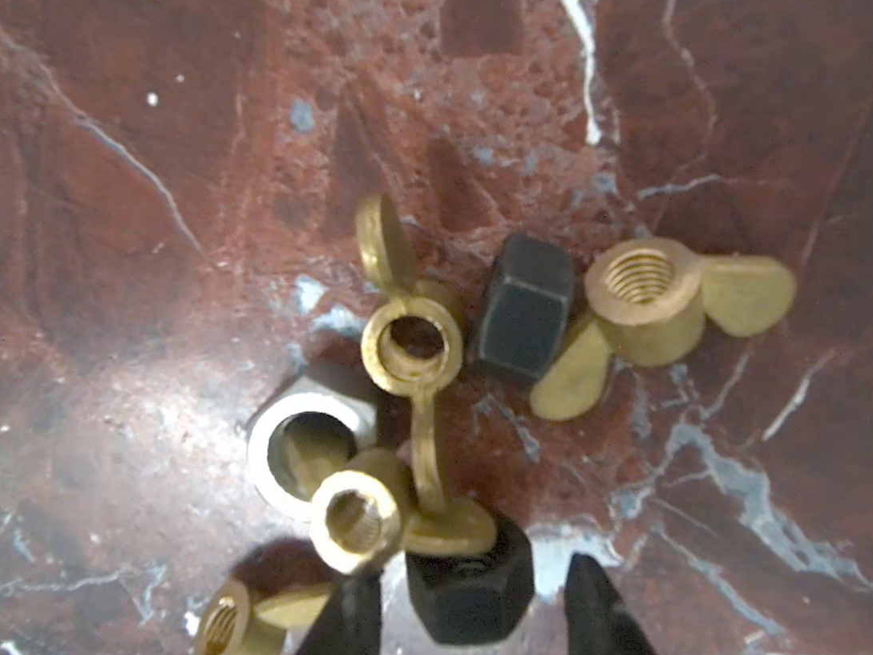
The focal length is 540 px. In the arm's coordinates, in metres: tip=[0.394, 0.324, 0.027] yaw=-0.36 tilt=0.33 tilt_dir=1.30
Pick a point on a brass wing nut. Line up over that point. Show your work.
Brass wing nut: at (357, 523)
Spot straight below the gripper: (475, 576)
Error right in the image ~ -0.019 m
Error up in the image ~ 0.012 m
Image right, in the arm's axes = (cos(yaw), sin(yaw)) = (cos(-0.36), sin(-0.36)) = (0.936, -0.352)
Image up, in the arm's axes = (-sin(yaw), cos(yaw)) = (0.352, 0.936)
Move = error right * image right + error up * image up = -0.019 * (0.936, -0.352) + 0.012 * (0.352, 0.936) = (-0.014, 0.018) m
Target = tip + move = (0.394, 0.324) + (-0.014, 0.018) = (0.380, 0.342) m
Length of the move = sqrt((-0.014)**2 + 0.018**2) = 0.023 m
Lined up already (within 0.02 m)? 0.023 >= 0.02, so no
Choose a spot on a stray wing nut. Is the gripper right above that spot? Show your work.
Stray wing nut: at (233, 642)
Spot straight below the gripper: (475, 576)
Error right in the image ~ -0.045 m
Error up in the image ~ -0.016 m
Image right, in the arm's axes = (cos(yaw), sin(yaw)) = (cos(-0.36), sin(-0.36)) = (0.936, -0.352)
Image up, in the arm's axes = (-sin(yaw), cos(yaw)) = (0.352, 0.936)
Move = error right * image right + error up * image up = -0.045 * (0.936, -0.352) + (-0.016) * (0.352, 0.936) = (-0.048, 0.001) m
Target = tip + move = (0.394, 0.324) + (-0.048, 0.001) = (0.346, 0.325) m
Length of the move = sqrt((-0.048)**2 + 0.001**2) = 0.048 m
Lined up (within 0.02 m)? 0.048 >= 0.02, so no
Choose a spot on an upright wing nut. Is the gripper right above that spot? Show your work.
Upright wing nut: at (414, 344)
Spot straight below the gripper: (475, 576)
Error right in the image ~ -0.012 m
Error up in the image ~ 0.035 m
Image right, in the arm's axes = (cos(yaw), sin(yaw)) = (cos(-0.36), sin(-0.36)) = (0.936, -0.352)
Image up, in the arm's axes = (-sin(yaw), cos(yaw)) = (0.352, 0.936)
Move = error right * image right + error up * image up = -0.012 * (0.936, -0.352) + 0.035 * (0.352, 0.936) = (0.001, 0.037) m
Target = tip + move = (0.394, 0.324) + (0.001, 0.037) = (0.395, 0.361) m
Length of the move = sqrt(0.001**2 + 0.037**2) = 0.037 m
Lined up (within 0.02 m)? 0.037 >= 0.02, so no
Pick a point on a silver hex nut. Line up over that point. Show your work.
Silver hex nut: at (292, 444)
Spot straight below the gripper: (475, 576)
Error right in the image ~ -0.033 m
Error up in the image ~ 0.021 m
Image right, in the arm's axes = (cos(yaw), sin(yaw)) = (cos(-0.36), sin(-0.36)) = (0.936, -0.352)
Image up, in the arm's axes = (-sin(yaw), cos(yaw)) = (0.352, 0.936)
Move = error right * image right + error up * image up = -0.033 * (0.936, -0.352) + 0.021 * (0.352, 0.936) = (-0.023, 0.031) m
Target = tip + move = (0.394, 0.324) + (-0.023, 0.031) = (0.371, 0.355) m
Length of the move = sqrt((-0.023)**2 + 0.031**2) = 0.039 m
Lined up already (within 0.02 m)? 0.039 >= 0.02, so no
